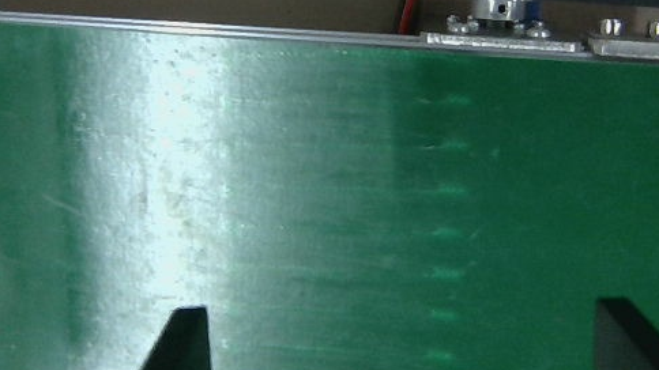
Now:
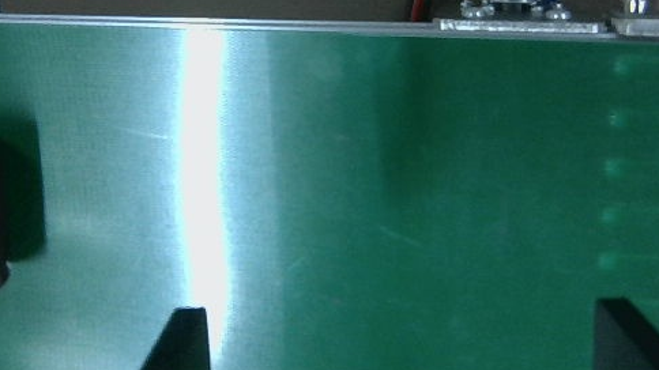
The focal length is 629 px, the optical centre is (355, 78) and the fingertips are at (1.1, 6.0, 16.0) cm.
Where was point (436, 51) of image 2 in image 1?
[423, 63]
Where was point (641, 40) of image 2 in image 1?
[615, 60]
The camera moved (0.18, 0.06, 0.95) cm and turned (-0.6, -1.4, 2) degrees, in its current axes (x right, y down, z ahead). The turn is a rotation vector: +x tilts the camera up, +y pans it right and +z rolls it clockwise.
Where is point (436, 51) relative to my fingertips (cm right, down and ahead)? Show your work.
Same point in image 1: (423, 63)
Lens distortion: small
With the camera's turn undone = (423, 63) rotated by (0.6, 1.4, -2) degrees = (438, 54)
Disparity in y = 54 − 51 = 3 px, too small to triangulate
Depth by eye ≈ 19.1 cm
Right of the camera = (x − centre x) × depth / focal length = (436 − 355) × 19.1 / 629 = 2.5 cm
Down from the camera = (y − centre y) × depth / focal length = (51 − 78) × 19.1 / 629 = -0.8 cm
From the fingertips = (right, down, depth) − fingertips = (2.5, -0.8, 19.1) − (1.1, 6.0, 16.0) = (1.4, -6.8, 3.1) cm
Between the fingers? no
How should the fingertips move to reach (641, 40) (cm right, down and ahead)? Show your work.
Same point in image 1: (615, 60)
Lens distortion: small
With the camera's turn undone = (615, 60) rotated by (0.6, 1.4, -2) degrees = (632, 44)
Disparity in x = 632 − 641 = -9 px, too small to triangulate
Depth by eye ≈ 17.6 cm
Right of the camera = (x − centre x) × depth / focal length = (641 − 355) × 17.6 / 629 = 8.0 cm
Down from the camera = (y − centre y) × depth / focal length = (40 − 78) × 17.6 / 629 = -1.1 cm
From the fingertips = (right, down, depth) − fingertips = (8.0, -1.1, 17.6) − (1.1, 6.0, 16.0) = (6.9, -7.1, 1.6) cm
Between the fingers? no
